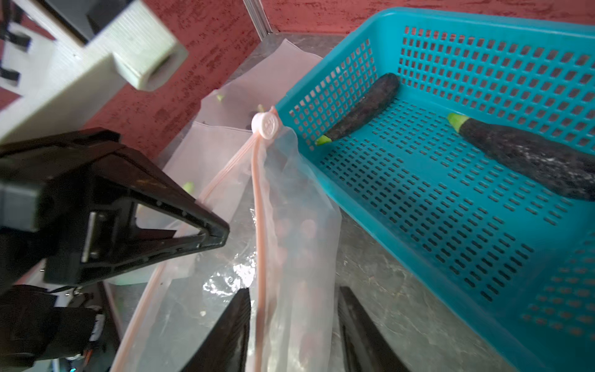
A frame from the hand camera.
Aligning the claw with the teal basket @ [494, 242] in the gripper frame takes 0.212 m right and 0.064 m down.
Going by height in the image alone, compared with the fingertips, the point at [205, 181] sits higher.
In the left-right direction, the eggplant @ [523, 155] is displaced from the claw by 0.243 m right.
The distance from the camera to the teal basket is 0.221 m.
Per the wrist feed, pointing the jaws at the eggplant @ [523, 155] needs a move up.
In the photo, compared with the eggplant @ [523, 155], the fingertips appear lower.
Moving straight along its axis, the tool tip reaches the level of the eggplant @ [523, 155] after 0.149 m.
